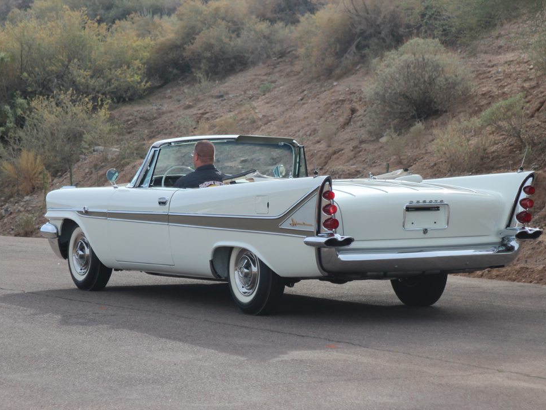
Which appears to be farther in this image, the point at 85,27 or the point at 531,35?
the point at 85,27

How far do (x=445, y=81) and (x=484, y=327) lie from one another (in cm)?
1288

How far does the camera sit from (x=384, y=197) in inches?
272

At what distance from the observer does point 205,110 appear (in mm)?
28901

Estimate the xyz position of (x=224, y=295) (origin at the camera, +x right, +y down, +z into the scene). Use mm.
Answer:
(-509, 956, 8931)

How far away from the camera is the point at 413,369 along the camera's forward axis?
5.33 metres

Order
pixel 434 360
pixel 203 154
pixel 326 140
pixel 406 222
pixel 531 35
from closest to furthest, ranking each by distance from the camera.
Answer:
pixel 434 360 → pixel 406 222 → pixel 203 154 → pixel 531 35 → pixel 326 140

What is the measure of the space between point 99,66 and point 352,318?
26755 millimetres

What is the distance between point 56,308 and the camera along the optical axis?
319 inches

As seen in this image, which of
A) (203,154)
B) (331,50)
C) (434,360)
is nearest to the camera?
(434,360)

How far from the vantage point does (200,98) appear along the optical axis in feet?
99.8

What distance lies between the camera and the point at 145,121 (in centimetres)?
3012

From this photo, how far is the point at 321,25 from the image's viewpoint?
91.4 ft

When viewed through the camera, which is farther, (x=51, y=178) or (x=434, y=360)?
(x=51, y=178)

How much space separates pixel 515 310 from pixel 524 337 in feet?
4.76

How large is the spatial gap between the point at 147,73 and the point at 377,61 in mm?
13279

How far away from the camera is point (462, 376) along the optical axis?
16.8ft

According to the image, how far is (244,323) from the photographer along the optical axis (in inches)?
276

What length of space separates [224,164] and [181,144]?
56 centimetres

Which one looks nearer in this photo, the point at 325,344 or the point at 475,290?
the point at 325,344

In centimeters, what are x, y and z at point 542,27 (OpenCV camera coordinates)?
(494, -326, 1537)

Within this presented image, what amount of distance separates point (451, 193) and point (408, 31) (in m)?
18.8

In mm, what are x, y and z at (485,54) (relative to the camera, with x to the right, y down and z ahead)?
(5424, -3842, 21399)
